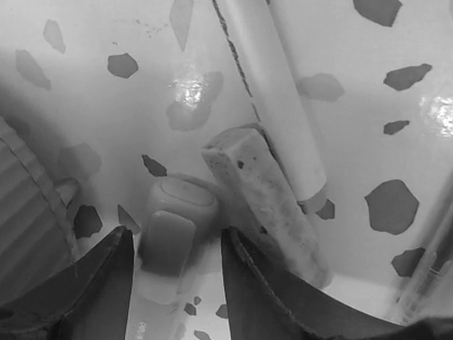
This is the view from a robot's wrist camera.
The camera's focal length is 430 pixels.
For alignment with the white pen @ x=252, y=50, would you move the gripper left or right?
Right.

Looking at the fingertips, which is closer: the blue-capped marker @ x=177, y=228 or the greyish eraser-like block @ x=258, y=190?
The blue-capped marker.

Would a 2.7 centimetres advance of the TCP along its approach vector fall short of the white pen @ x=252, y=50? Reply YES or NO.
NO.

